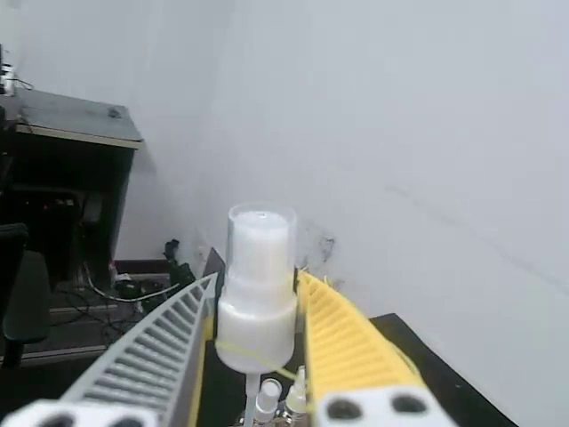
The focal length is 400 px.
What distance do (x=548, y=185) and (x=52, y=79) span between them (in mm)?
1380

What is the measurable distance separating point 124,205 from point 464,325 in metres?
1.264

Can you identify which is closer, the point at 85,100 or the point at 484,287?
the point at 484,287

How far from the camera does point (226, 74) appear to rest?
4.242 feet

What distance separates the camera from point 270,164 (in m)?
1.114

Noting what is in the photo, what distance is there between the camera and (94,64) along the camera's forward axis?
4.332 ft

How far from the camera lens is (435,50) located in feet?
2.321

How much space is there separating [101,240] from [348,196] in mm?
1225

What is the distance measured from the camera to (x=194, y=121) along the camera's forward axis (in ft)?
4.764

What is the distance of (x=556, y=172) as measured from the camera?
558 millimetres

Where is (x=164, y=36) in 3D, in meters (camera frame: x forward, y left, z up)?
(1.316, 0.354, 0.551)

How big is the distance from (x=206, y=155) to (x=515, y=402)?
1111 mm

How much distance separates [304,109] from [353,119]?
16.9 centimetres

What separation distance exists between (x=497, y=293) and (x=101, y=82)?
1.292m

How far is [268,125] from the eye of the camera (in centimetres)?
111.8

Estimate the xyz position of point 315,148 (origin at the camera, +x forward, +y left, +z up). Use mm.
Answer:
(966, -98, 141)

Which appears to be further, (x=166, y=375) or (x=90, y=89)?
(x=90, y=89)

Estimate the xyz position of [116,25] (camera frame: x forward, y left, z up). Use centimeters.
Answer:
(127.4, 49.6, 56.9)

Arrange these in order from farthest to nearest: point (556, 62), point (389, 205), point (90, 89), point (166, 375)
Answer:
point (90, 89), point (389, 205), point (556, 62), point (166, 375)

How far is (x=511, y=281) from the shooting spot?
2.008 ft

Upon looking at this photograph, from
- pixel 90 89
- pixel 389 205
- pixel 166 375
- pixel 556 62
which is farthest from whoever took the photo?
pixel 90 89

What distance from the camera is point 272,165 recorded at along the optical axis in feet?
3.630

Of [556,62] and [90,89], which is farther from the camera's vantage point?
[90,89]
